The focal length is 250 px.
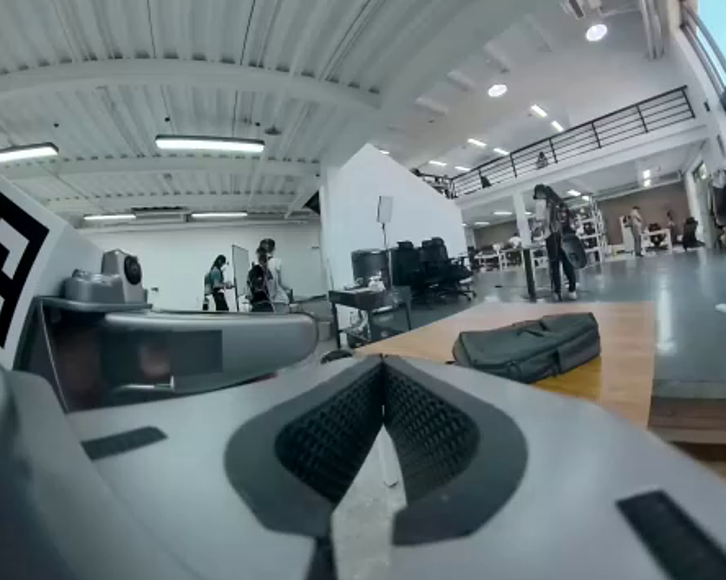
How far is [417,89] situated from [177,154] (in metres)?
3.306

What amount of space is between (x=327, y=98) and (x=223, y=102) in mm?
1112

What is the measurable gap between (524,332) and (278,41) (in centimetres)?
241.0

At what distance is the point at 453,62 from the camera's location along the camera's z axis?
1.350 meters

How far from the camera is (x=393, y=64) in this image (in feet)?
5.307

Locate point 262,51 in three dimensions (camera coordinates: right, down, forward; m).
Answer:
(-0.862, -1.825, 1.328)

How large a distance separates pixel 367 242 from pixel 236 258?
227.2 centimetres

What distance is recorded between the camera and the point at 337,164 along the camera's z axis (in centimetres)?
326.9

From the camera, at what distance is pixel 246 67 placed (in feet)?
4.757

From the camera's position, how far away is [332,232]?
3.733 meters

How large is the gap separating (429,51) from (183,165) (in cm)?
352.3

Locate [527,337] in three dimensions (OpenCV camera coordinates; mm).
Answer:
(522, 173, 710)

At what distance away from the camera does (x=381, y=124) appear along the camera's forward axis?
7.414 ft

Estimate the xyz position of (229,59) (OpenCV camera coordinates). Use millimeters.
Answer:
(-1153, -1786, 1340)

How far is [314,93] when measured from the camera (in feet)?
5.801

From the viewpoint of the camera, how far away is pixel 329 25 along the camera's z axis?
1159 millimetres

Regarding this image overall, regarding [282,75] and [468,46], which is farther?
[282,75]

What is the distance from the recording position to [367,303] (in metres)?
2.237

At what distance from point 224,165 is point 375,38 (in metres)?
2.815
